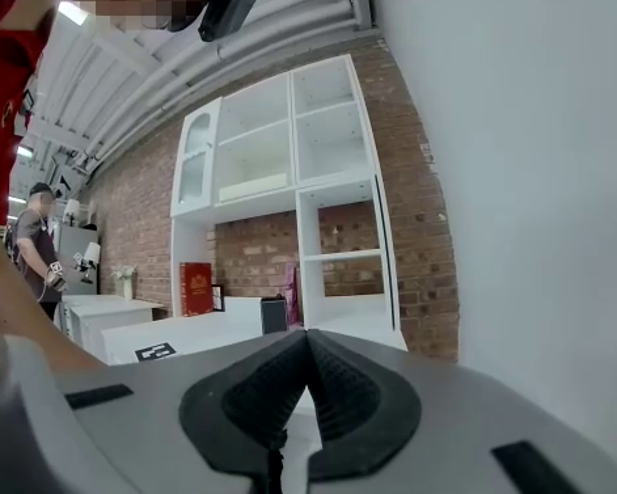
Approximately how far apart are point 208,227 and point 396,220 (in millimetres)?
1109

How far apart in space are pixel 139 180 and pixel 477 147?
2.64 meters

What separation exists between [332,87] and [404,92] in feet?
1.45

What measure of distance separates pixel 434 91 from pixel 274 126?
0.73m

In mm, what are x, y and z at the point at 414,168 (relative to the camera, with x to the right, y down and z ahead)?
(530, -384, 871)

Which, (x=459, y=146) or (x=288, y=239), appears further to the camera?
(x=288, y=239)

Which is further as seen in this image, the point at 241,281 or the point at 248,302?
the point at 241,281

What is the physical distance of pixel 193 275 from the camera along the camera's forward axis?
0.96 m

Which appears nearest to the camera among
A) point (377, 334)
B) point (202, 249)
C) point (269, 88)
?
point (377, 334)

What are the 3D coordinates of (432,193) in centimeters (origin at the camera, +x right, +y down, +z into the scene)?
(59.7, -25.0, 83.8)

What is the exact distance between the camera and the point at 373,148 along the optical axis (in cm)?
62.9

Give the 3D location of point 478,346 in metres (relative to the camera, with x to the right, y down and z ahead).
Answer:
(0.645, 0.391, 0.583)

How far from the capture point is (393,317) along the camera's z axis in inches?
22.57

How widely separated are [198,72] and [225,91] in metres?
0.28

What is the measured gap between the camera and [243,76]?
1.31 metres

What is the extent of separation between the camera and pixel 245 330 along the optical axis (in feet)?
2.31

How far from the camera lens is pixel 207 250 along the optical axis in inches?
44.90

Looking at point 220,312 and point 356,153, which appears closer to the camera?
point 356,153

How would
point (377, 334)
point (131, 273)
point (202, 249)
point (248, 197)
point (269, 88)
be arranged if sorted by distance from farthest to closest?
point (131, 273) > point (202, 249) > point (269, 88) > point (248, 197) > point (377, 334)

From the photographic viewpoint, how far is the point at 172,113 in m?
1.56

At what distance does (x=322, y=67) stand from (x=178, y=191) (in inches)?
38.12

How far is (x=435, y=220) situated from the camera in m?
0.83

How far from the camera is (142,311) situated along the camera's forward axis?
1.17 m
